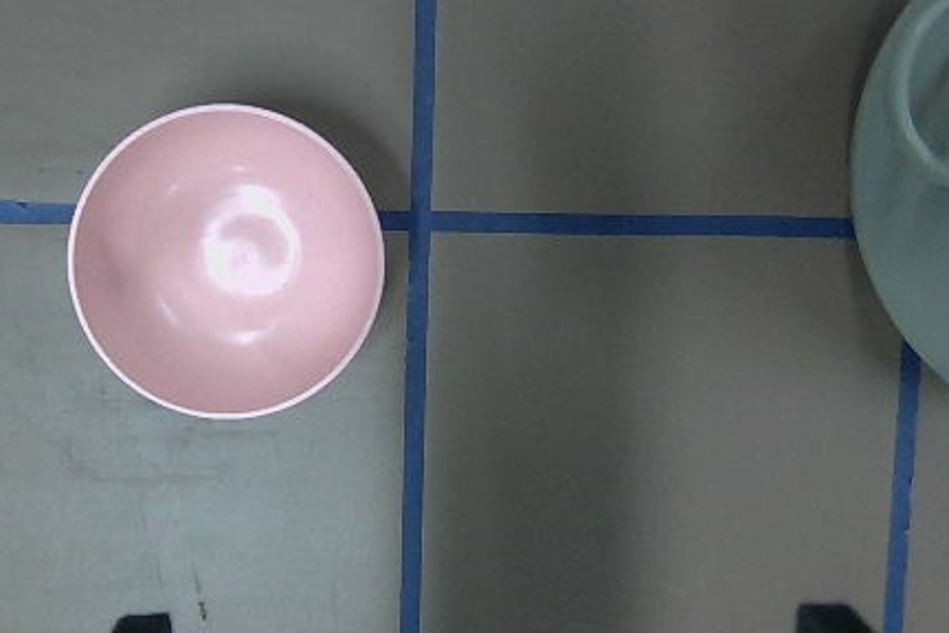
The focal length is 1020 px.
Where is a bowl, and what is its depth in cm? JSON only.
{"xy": [227, 258], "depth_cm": 48.1}
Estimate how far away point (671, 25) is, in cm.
47.9
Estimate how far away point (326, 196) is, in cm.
46.2
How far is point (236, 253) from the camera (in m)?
0.481
